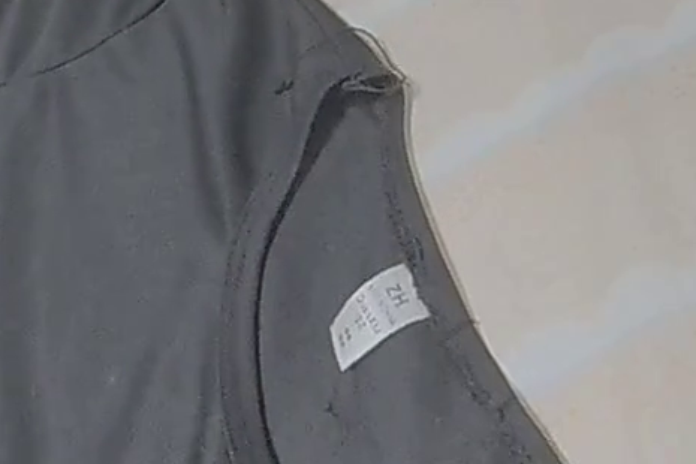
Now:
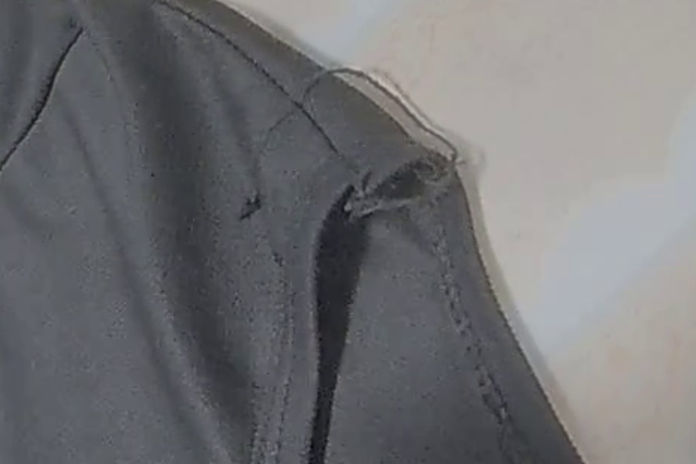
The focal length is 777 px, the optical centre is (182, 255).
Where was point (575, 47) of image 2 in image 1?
[481, 51]
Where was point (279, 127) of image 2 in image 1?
[316, 47]
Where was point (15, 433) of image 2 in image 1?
[68, 196]
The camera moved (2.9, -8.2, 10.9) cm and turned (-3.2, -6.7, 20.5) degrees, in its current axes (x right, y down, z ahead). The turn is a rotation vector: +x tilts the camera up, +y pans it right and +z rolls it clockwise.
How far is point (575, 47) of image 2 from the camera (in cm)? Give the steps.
Same point in image 1: (481, 51)
Lens distortion: too large to triangulate
Depth by eye ~ 12.2 cm
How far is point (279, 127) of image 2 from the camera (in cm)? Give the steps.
Same point in image 1: (316, 47)
Lens distortion: small
With the camera's turn undone = (316, 47) rotated by (3.2, 6.7, -20.5) degrees = (320, -56)
Shift in y = -56 - 127 = -183 px
Pixels from centre = -56 - 255 = -311 px
Depth = (focal length * move down - pixels from centre * move ahead) / shift = (777 * (-8.2) - (-311) * 10.9) / (-183) = (-6371.4 - (-3389.9)) / (-183) = -2981.5 / (-183) = 16.3 cm
